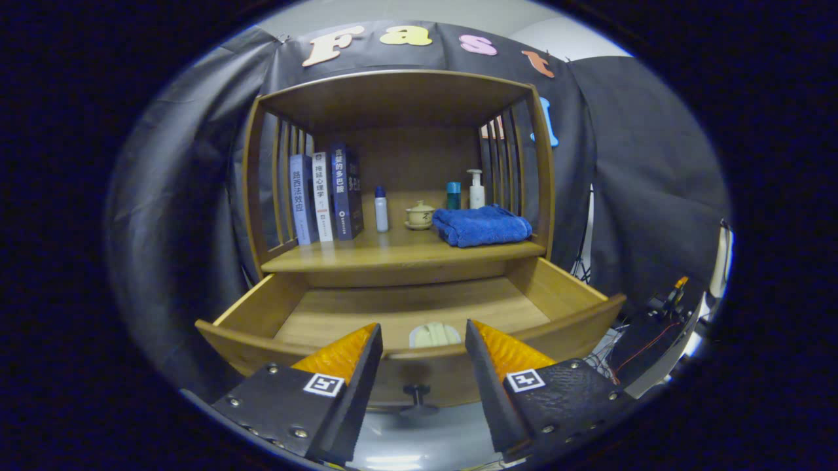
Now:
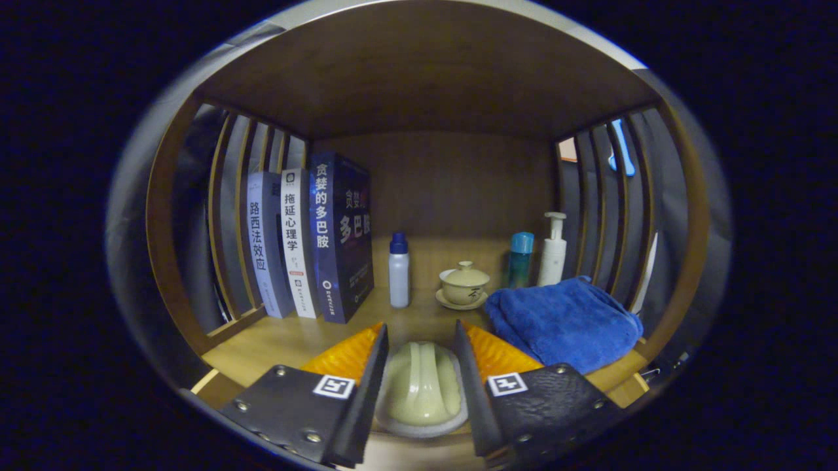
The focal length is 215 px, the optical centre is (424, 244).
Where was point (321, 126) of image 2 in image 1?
[327, 126]
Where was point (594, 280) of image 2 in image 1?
[499, 206]
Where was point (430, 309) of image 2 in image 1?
[401, 232]
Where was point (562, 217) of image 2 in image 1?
[479, 172]
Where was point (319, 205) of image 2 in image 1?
[338, 170]
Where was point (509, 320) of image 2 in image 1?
[441, 219]
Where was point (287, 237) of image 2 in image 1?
[317, 189]
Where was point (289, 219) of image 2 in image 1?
[318, 179]
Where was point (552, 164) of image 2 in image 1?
[476, 141]
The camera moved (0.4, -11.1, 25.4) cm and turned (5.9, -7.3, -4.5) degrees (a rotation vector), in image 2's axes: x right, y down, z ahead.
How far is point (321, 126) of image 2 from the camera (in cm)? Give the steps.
Same point in image 1: (327, 126)
Lens distortion: too large to triangulate
Estimated depth ≈ 30.9 cm
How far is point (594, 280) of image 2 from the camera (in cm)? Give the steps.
Same point in image 1: (499, 206)
Lens distortion: too large to triangulate
Estimated depth ≈ 26.4 cm
